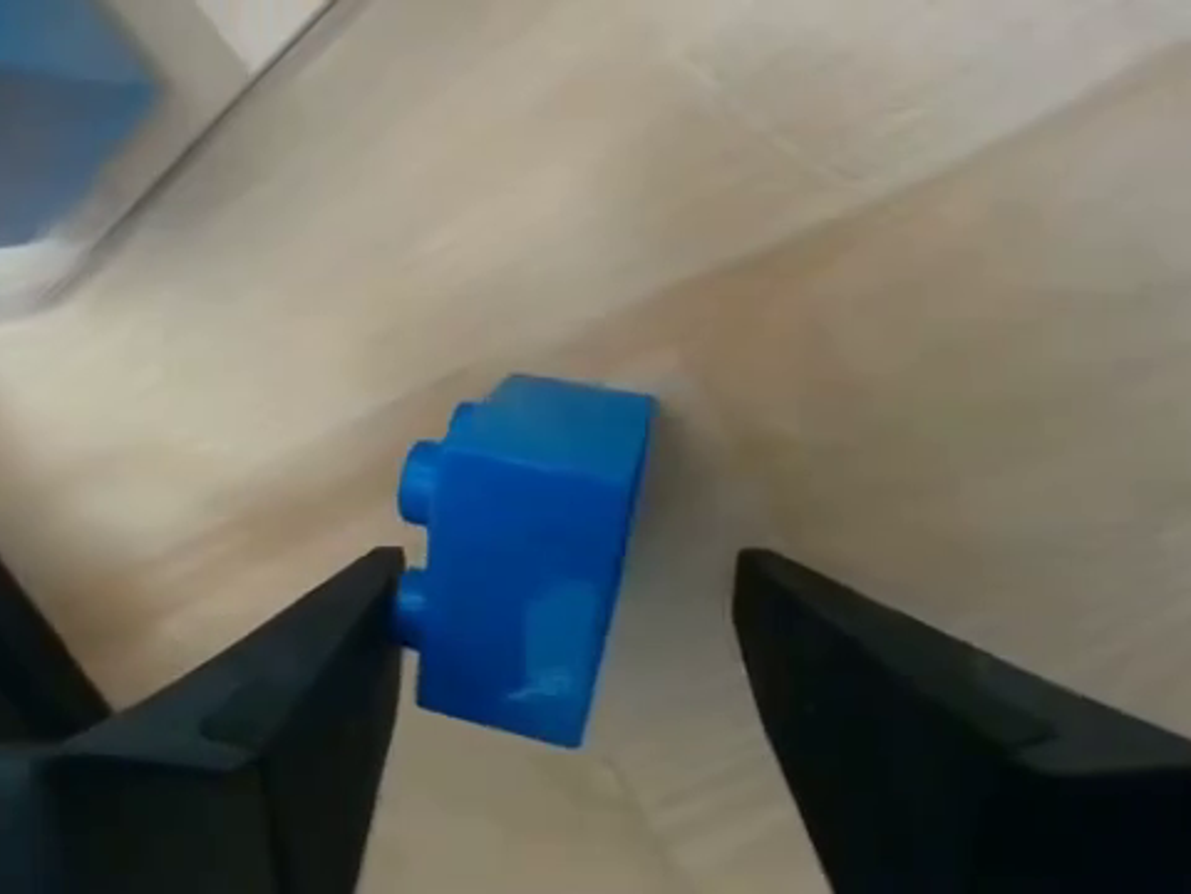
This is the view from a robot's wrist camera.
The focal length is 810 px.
width of the small blue block seen at (537, 584) in scene:
2.0 cm.
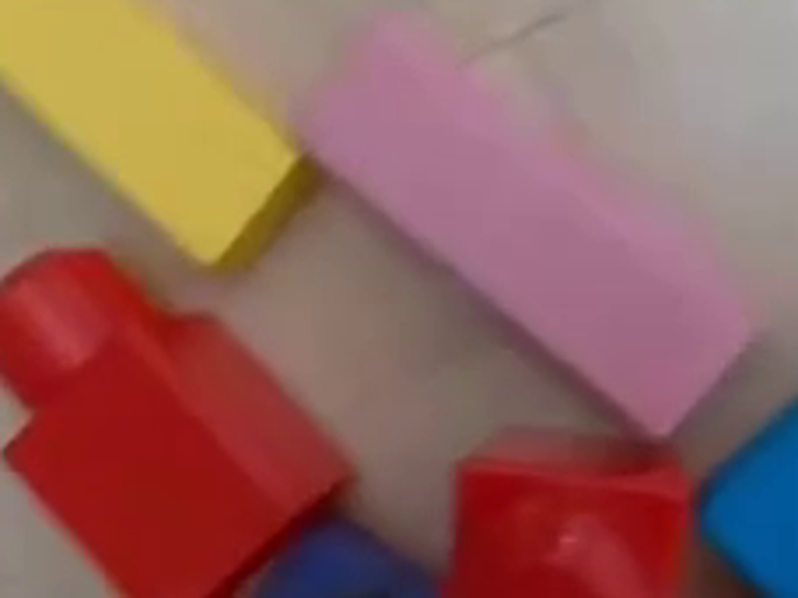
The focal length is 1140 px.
width of the pink bar seen at (526, 222) in scene:
2.6 cm.
